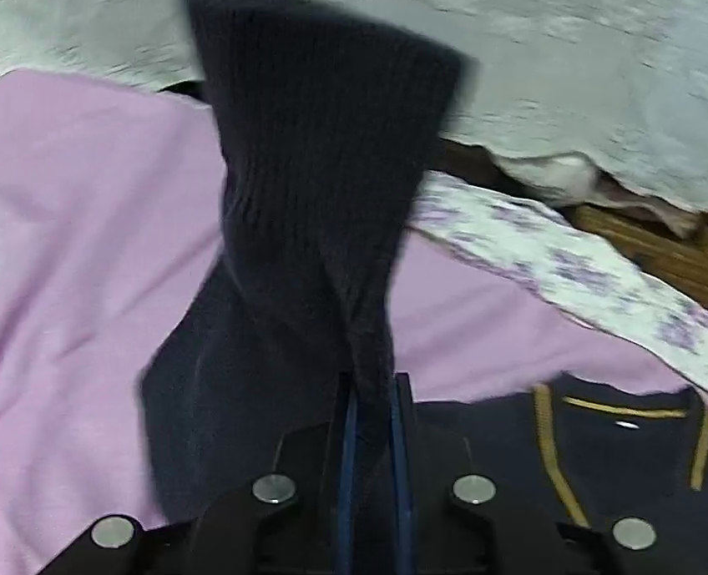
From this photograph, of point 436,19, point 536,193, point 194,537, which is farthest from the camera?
point 536,193

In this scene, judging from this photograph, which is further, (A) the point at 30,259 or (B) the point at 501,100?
(B) the point at 501,100

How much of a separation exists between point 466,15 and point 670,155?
26.9 cm

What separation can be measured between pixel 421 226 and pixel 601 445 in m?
0.239

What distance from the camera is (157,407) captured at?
262 mm

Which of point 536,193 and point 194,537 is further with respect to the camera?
point 536,193

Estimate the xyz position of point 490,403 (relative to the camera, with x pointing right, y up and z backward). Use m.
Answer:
(0.091, -0.078, -0.329)

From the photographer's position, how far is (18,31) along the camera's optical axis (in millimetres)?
509

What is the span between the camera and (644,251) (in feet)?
1.732

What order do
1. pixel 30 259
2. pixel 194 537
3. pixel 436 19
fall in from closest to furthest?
pixel 194 537 → pixel 30 259 → pixel 436 19

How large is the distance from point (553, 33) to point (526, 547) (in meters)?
0.520

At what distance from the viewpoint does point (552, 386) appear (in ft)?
1.130

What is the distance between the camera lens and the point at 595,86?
466 mm

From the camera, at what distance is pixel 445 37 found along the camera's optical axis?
489 mm

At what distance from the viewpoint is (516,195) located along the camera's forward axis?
575 millimetres

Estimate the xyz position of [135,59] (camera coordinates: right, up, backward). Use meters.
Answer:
(-0.276, 0.281, -0.554)

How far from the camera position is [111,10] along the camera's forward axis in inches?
20.07

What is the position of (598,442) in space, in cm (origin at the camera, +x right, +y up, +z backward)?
(17.1, -11.2, -32.2)

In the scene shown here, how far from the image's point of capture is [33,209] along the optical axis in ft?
1.152

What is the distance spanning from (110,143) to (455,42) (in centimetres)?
36.2

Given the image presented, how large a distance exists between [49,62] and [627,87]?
69.0cm

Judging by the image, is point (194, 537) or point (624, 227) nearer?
point (194, 537)
